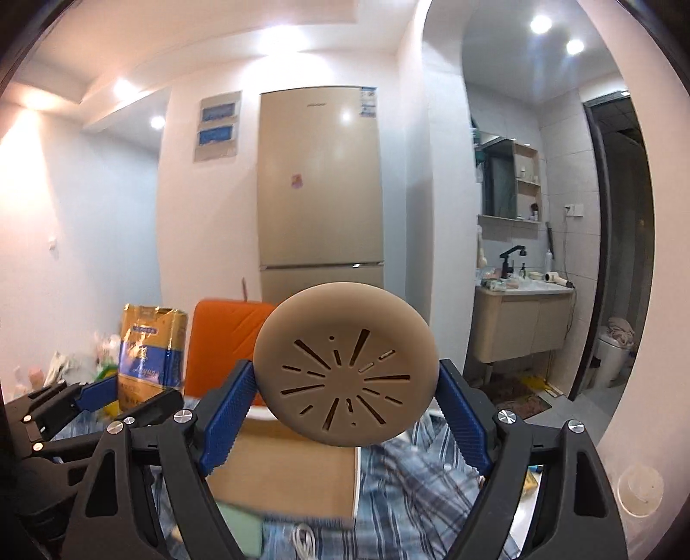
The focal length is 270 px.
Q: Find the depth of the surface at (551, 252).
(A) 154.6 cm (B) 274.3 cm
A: A
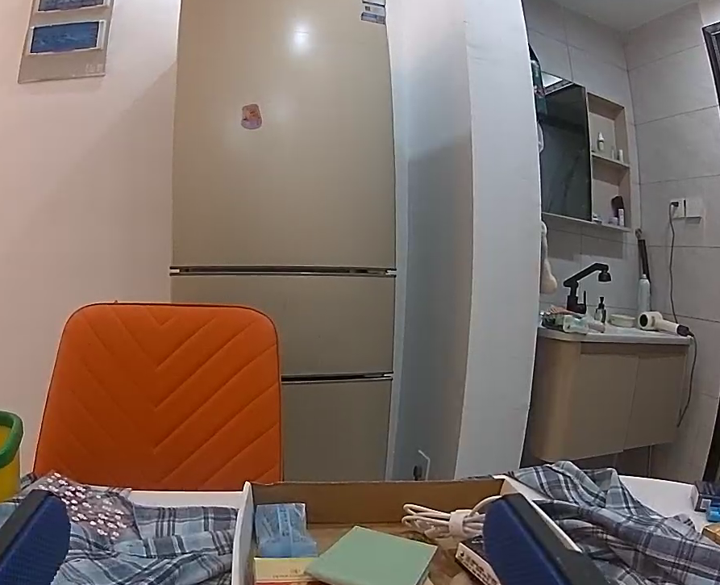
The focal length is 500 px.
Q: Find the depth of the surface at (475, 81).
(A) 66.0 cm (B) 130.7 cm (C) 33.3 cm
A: B
